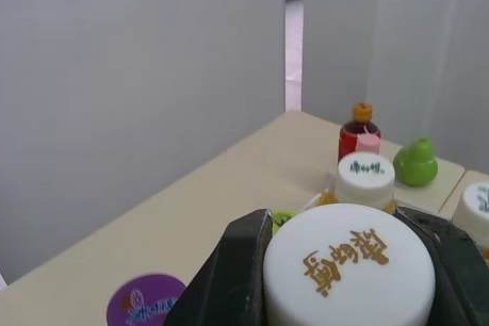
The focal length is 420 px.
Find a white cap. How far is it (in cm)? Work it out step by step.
Pixel: (351, 273)
Endpoints: (265, 298), (432, 298)
Size in pixels = 432 - 265 = 167 px
Physical size ~ 2.8 cm
Depth = focal length * physical size / size in pixels = 420 * 2.8 / 167 = 7.0 cm
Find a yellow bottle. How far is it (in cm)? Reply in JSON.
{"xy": [364, 175], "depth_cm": 23.2}
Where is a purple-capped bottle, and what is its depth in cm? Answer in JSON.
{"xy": [140, 305], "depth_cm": 15.5}
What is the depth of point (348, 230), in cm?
8.1
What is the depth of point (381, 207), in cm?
23.9
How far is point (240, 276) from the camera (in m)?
0.068
